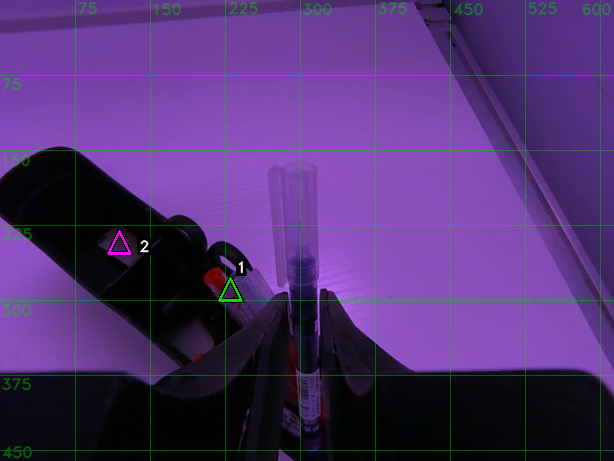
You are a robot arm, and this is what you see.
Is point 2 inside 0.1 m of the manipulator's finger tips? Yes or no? No.
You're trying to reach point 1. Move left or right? Looks like left.
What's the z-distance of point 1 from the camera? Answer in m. Depth: 0.172 m.
